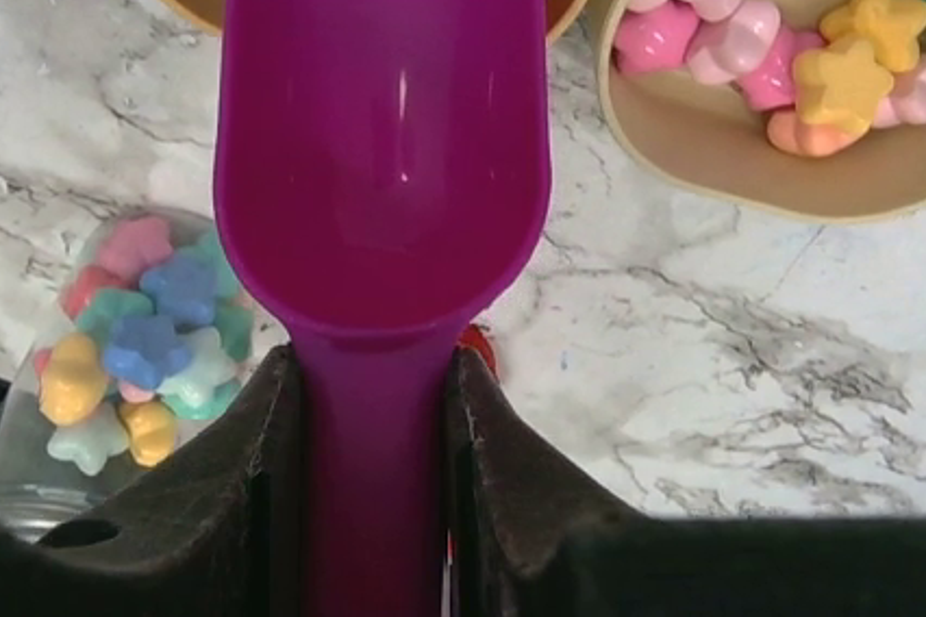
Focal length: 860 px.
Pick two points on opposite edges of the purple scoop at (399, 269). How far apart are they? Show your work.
True size ≈ 4.6 cm
Edges: (235, 269), (522, 269)
Size in the image = 522 - 235 = 287 px
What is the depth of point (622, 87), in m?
0.21
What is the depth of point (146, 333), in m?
0.24
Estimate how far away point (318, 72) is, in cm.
16.1
